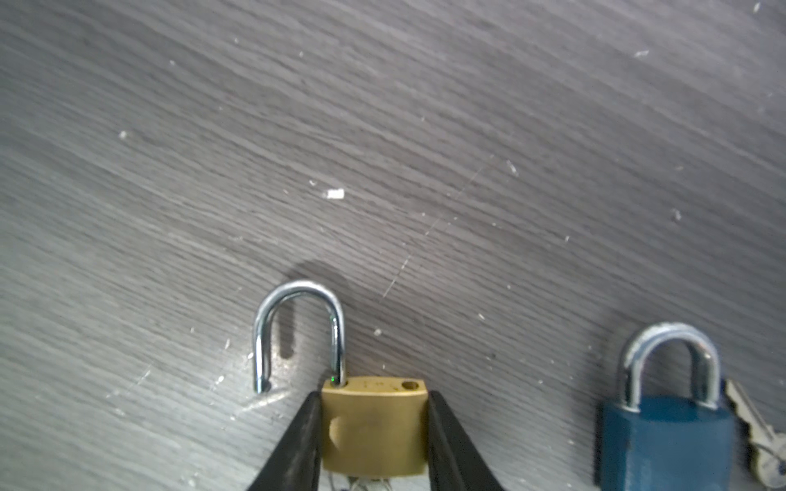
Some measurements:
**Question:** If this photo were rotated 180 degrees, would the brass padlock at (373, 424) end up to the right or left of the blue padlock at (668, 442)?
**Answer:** Right

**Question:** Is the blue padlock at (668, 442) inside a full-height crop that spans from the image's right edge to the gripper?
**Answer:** Yes

